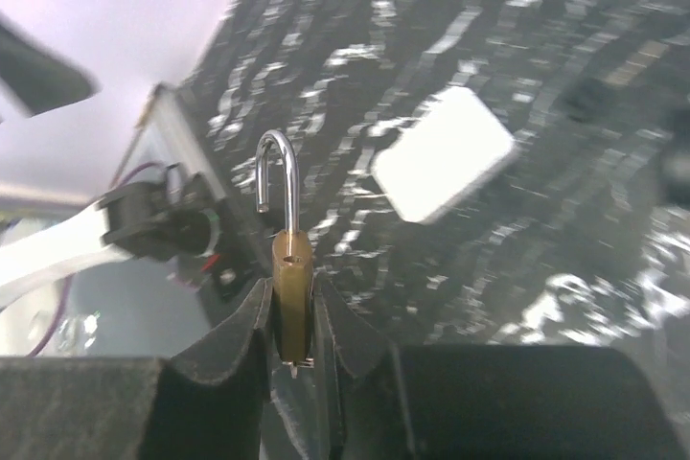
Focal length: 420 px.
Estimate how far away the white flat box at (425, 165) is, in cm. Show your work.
True size: about 10.6 cm
Edge pixels: (387, 197), (491, 113)
Apparent size = sqrt((491 - 387)^2 + (197 - 113)^2) = 134 px
Distance = focal length * true size / apparent size = 420 * 10.6 / 134 = 33.2 cm
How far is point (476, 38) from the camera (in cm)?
35.6
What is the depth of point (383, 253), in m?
0.40
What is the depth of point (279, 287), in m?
0.12
